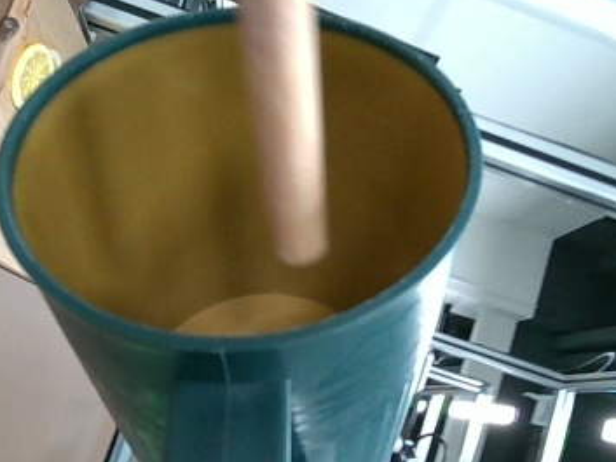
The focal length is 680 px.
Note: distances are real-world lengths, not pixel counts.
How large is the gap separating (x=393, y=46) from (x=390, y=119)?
0.049ft

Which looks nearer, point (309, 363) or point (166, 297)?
point (309, 363)

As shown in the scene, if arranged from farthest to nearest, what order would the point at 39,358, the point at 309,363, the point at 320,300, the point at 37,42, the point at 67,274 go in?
the point at 39,358 → the point at 37,42 → the point at 320,300 → the point at 67,274 → the point at 309,363

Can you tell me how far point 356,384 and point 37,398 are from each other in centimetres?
97.6

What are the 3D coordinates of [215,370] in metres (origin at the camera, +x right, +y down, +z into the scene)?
(-0.013, 0.019, 0.091)

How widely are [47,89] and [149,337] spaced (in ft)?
0.182

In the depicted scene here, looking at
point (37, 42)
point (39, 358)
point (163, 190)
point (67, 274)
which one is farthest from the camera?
point (39, 358)

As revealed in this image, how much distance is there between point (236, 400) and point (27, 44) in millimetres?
570

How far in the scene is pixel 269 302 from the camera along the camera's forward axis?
0.185 meters

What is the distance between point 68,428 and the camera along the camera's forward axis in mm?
1231

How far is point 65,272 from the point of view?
130 mm

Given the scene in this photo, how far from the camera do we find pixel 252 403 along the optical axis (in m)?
0.092

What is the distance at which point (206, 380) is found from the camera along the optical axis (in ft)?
0.307

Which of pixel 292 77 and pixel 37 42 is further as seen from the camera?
pixel 37 42

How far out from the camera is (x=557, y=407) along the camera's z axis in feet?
5.148

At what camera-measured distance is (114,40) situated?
0.128 metres

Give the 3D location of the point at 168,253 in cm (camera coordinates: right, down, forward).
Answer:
(-3.4, 0.6, 16.5)

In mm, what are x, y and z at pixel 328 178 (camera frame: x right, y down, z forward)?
(5, -11, 156)

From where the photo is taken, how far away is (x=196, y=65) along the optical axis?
137 mm

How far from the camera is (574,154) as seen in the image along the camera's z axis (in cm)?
72.3

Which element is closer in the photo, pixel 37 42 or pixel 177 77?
pixel 177 77

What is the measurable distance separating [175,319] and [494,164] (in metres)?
0.594

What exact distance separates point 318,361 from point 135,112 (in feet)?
0.231
